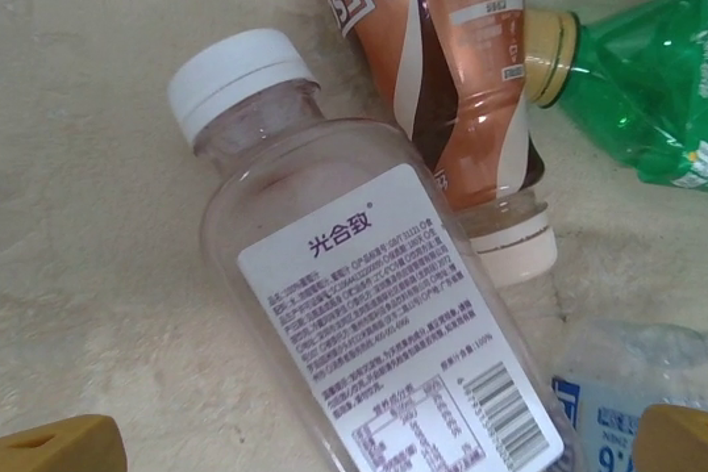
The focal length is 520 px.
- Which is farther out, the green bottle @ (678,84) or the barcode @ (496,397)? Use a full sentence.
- Measured from the camera, the farther of the green bottle @ (678,84) and the barcode @ (496,397) is the green bottle.
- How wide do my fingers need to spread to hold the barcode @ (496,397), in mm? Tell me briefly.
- The estimated width of the barcode @ (496,397) is 13 mm.
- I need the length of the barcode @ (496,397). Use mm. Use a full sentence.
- Judging from the image, the barcode @ (496,397) is about 27 mm long.
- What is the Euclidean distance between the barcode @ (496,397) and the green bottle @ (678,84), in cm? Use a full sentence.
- The Euclidean distance from the barcode @ (496,397) to the green bottle @ (678,84) measures 11.9 cm.
